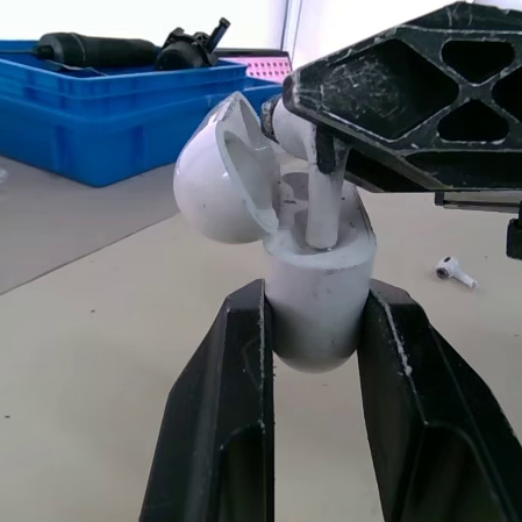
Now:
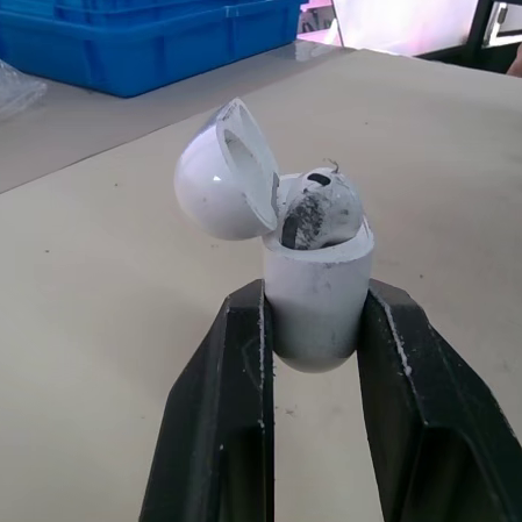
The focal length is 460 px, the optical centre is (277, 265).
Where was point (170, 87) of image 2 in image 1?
[144, 176]
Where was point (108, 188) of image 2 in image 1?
[81, 316]
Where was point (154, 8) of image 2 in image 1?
[134, 96]
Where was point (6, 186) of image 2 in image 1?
out of view
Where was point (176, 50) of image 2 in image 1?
[153, 138]
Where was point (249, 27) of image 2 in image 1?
hidden
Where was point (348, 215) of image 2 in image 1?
moved
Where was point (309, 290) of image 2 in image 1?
moved
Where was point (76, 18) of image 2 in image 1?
[47, 100]
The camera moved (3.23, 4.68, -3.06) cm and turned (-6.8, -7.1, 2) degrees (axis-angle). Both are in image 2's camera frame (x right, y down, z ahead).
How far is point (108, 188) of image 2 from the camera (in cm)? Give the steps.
In image 1: (81, 316)
Lens distortion: small
With the camera's turn undone = (81, 316) rotated by (6.8, 7.1, -2) degrees = (147, 266)
Disparity in y = 266 - 188 = 78 px
Pixels from centre = 266 - 265 = 1 px
Depth = (focal length · move down - pixels from centre · move ahead) / disparity = (460 · 4.68 - 1 · (-3.06)) / 78 = (2152.8 - (-3.06)) / 78 = 2155.86 / 78 = 27.6 cm
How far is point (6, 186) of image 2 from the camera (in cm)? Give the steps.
In image 1: out of view, so can't triangulate
Depth ≈ 27.1 cm
